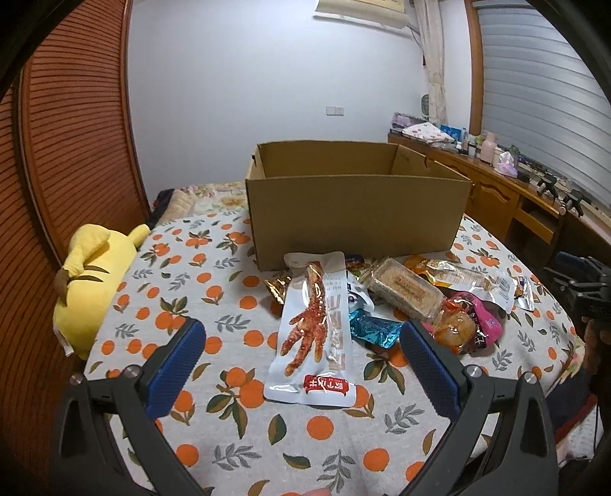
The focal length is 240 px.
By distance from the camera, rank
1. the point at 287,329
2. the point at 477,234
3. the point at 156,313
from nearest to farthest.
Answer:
the point at 287,329 < the point at 156,313 < the point at 477,234

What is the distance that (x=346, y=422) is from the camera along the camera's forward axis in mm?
147

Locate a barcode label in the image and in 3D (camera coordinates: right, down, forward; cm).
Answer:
(503,289), at (24.2, 4.4, 20.6)

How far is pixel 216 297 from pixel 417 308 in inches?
8.87

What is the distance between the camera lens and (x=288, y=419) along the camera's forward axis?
151 mm

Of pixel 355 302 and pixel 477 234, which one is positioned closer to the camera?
pixel 355 302

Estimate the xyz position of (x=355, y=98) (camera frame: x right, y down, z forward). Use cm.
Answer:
(48.4, -145.6, 182.2)

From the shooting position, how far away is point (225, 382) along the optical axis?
0.573ft

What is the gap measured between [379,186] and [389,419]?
0.764 feet

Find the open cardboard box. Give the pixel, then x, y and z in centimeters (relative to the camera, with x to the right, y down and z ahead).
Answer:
(354, 221), at (6.0, -3.8, 27.2)

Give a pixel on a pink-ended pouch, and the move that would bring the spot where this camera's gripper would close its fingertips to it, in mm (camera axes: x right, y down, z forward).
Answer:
(471, 324), offset (164, 35, 49)

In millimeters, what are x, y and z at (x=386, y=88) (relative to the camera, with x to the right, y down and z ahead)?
(809, -1624, 1784)

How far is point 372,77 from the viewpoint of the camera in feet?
5.586

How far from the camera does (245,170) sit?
2.028m

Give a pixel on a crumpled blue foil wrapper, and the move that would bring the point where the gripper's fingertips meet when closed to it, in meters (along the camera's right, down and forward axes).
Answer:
(372, 330), offset (0.063, 0.036, 0.071)

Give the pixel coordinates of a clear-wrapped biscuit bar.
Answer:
(406, 292)

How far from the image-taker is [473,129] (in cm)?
137.9

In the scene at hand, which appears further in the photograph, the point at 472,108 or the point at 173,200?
the point at 472,108

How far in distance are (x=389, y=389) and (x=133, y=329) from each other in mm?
278

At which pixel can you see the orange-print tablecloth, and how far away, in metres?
(214, 385), 0.171 metres

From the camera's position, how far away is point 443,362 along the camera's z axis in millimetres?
69

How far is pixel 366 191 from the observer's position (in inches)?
9.78

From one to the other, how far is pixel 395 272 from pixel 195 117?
209.7cm
